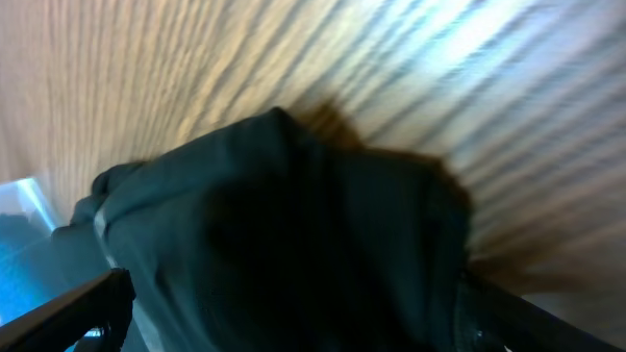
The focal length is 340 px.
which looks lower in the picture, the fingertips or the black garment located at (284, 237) the fingertips
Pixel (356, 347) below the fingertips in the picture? yes
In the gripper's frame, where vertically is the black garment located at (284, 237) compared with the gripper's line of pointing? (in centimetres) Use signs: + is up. +1.0
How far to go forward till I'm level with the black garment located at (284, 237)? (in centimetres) 1.0
